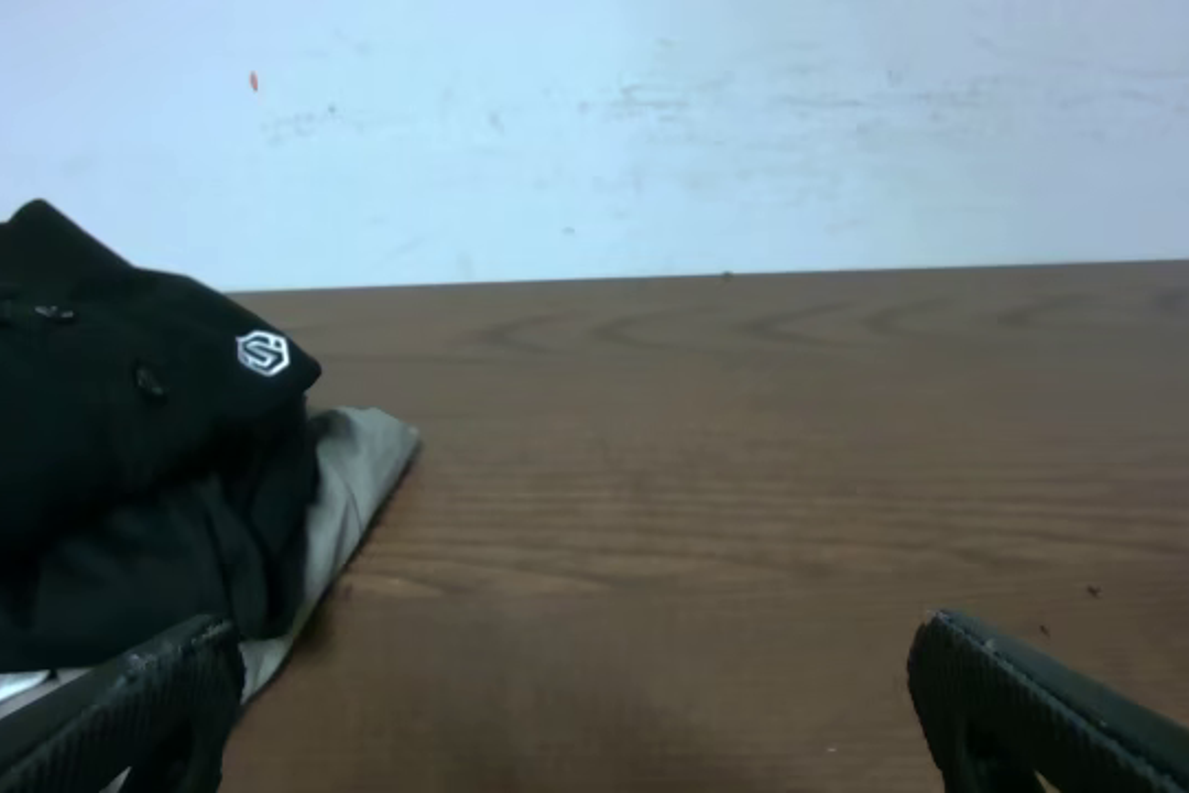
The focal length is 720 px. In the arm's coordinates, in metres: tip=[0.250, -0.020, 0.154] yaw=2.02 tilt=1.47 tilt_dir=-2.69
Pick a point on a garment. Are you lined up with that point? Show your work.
Garment: pixel (78, 375)
Going straight down, the gripper lands: below the picture
Error right in the picture ~ -0.162 m
Error up in the picture ~ 0.136 m
Picture right, in the arm's axes = (cos(yaw), sin(yaw)) = (cos(2.02), sin(2.02)) = (-0.434, 0.901)
Picture up, in the arm's axes = (-sin(yaw), cos(yaw)) = (-0.901, -0.434)
Move = error right * picture right + error up * picture up = -0.162 * (-0.434, 0.901) + 0.136 * (-0.901, -0.434) = (-0.052, -0.205) m
New position = tip + move = (0.250, -0.020) + (-0.052, -0.205) = (0.198, -0.225) m
Distance to move = sqrt((-0.052)**2 + (-0.205)**2) = 0.211 m
Lined up (within 0.02 m)? 0.211 >= 0.02, so no
